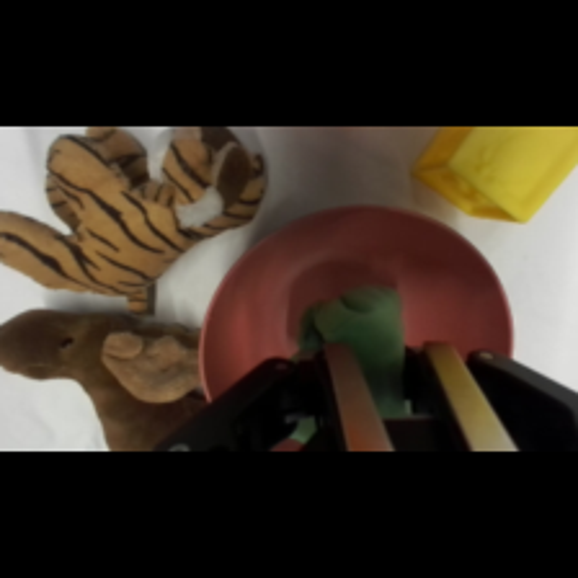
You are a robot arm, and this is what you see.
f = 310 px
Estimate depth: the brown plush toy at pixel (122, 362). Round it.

Its depth is about 18cm.

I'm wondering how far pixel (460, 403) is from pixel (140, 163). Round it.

I get 20cm.

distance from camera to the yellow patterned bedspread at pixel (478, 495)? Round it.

This photo doesn't show any yellow patterned bedspread.

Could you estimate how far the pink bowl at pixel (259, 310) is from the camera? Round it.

21cm from the camera.

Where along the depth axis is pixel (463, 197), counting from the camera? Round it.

19cm from the camera.

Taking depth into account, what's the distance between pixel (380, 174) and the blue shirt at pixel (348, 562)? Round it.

I can't find the blue shirt in this picture.

